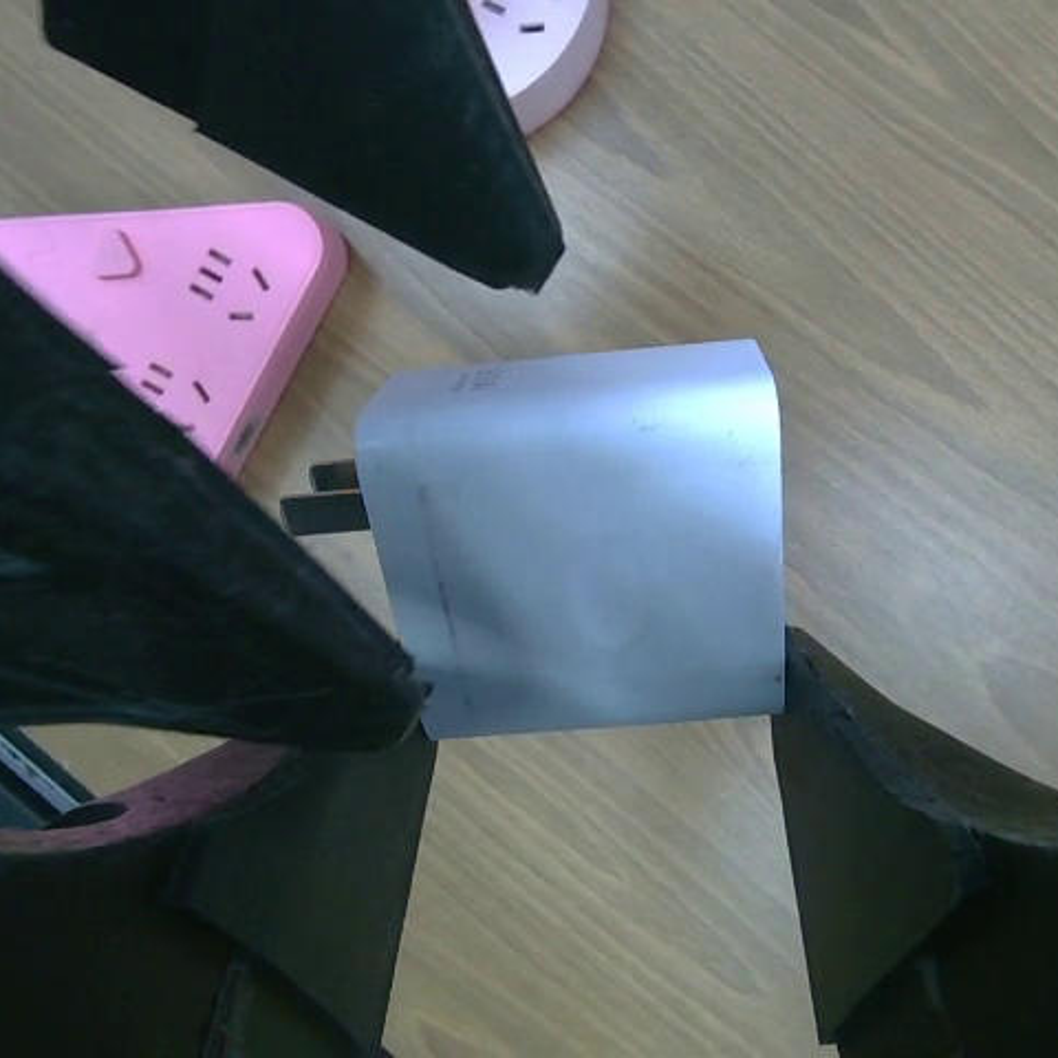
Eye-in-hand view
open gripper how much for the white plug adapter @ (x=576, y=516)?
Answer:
Approx. 5.5 centimetres.
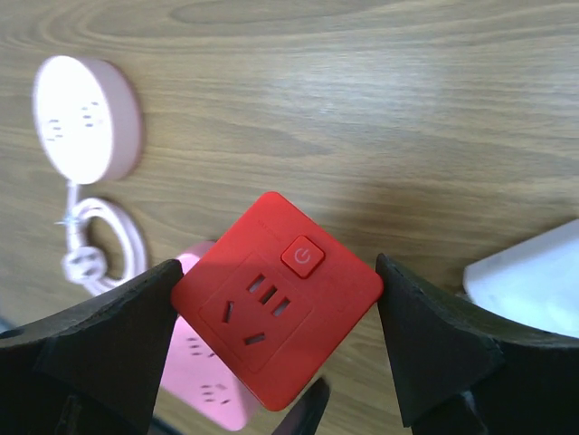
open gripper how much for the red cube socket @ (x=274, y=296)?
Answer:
Approx. 5.8 centimetres.
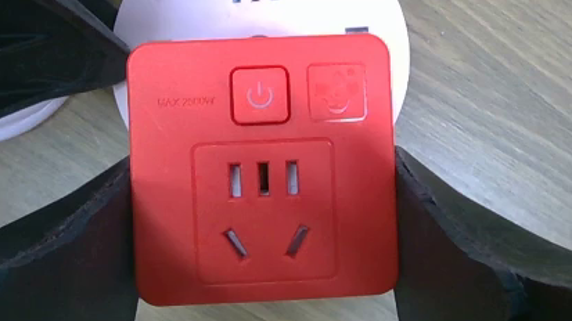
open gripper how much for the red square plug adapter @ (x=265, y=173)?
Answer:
Approx. 5.8 centimetres.
